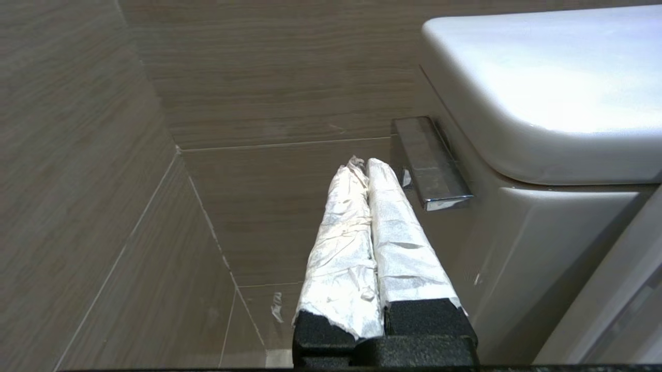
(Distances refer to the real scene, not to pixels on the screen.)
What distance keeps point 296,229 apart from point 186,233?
0.555ft

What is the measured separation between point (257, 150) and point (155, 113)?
12.9 cm

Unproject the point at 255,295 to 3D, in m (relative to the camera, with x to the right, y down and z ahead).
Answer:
(-0.158, 0.209, 0.677)

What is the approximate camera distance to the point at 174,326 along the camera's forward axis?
41.1 centimetres

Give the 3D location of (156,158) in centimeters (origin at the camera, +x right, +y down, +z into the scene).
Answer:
(-20.8, -4.0, 38.9)

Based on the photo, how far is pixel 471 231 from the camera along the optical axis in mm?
195

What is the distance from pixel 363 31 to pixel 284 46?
88 mm

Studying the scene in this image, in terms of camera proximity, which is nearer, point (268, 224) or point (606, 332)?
point (606, 332)

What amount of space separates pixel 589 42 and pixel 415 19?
0.190 m

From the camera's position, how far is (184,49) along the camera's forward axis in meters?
0.361

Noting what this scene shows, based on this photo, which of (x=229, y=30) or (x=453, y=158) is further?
(x=229, y=30)

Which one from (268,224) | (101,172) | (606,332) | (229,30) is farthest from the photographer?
(268,224)

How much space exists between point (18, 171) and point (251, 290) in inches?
19.37

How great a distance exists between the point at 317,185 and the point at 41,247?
1.054 ft

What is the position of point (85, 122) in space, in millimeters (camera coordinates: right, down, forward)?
(-210, -60, 279)

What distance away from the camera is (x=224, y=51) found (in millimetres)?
365

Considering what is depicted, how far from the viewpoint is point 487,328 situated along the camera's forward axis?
0.708 ft

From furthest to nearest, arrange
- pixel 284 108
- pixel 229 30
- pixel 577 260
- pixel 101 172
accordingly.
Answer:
pixel 284 108, pixel 229 30, pixel 101 172, pixel 577 260

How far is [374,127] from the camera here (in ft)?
1.428

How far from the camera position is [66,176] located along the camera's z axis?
25.9cm

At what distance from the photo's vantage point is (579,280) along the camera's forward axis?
183 mm

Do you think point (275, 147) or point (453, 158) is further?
point (275, 147)

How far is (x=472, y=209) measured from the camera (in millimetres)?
189
